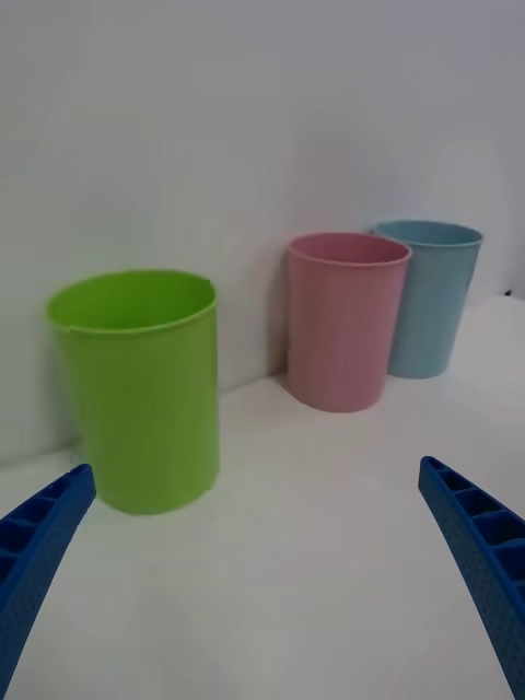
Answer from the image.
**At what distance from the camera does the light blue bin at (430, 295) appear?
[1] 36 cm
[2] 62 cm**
2

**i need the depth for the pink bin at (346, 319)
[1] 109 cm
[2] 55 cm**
2

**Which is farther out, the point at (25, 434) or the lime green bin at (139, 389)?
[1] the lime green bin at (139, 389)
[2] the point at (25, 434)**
2

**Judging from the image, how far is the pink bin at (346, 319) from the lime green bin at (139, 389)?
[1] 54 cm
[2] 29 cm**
2

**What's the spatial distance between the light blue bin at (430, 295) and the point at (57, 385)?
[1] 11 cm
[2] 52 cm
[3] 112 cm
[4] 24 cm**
2

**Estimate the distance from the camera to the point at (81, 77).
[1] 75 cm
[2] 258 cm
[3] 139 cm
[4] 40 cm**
4

